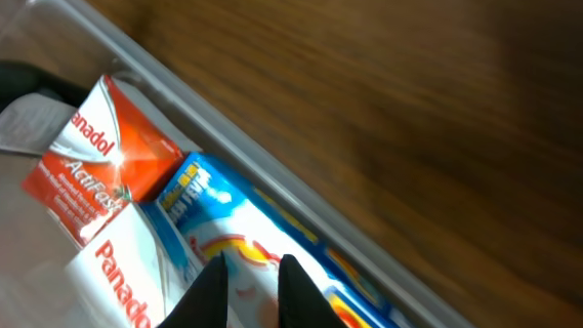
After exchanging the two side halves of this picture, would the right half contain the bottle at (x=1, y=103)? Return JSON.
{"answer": "yes"}

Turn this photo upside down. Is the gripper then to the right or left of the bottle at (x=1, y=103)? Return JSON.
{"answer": "left"}

